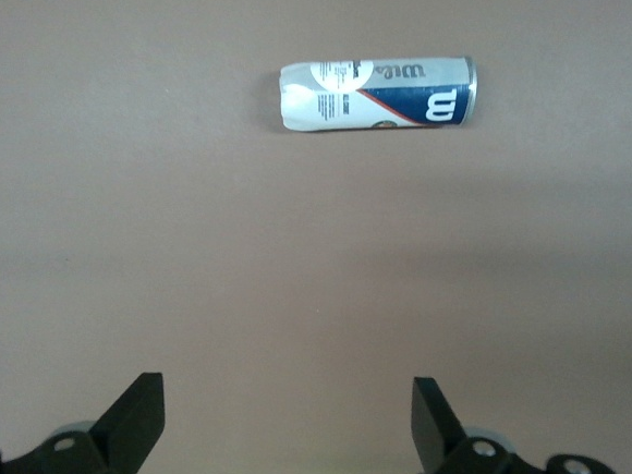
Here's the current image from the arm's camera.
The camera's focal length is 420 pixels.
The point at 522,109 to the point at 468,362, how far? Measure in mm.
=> 353 millimeters
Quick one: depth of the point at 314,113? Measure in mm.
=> 469 millimeters
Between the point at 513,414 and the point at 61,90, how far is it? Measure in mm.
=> 772 millimeters
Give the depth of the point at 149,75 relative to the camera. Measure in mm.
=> 527 millimeters
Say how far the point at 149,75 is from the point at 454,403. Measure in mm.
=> 620 millimeters
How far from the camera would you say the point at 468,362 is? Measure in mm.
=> 609 millimeters
